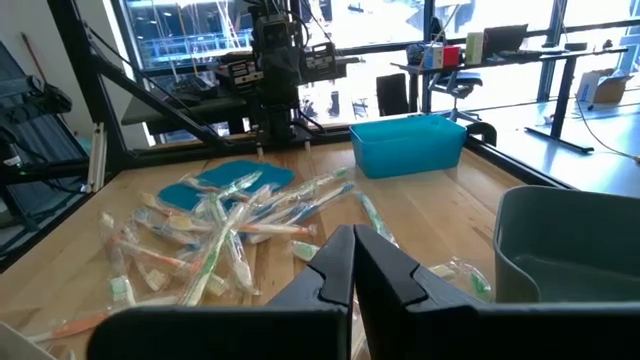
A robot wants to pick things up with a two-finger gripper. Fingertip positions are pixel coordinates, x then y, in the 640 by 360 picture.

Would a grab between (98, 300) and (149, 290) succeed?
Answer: Yes

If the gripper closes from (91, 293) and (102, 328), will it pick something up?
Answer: No

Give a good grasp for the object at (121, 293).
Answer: [[97, 303], [147, 290]]

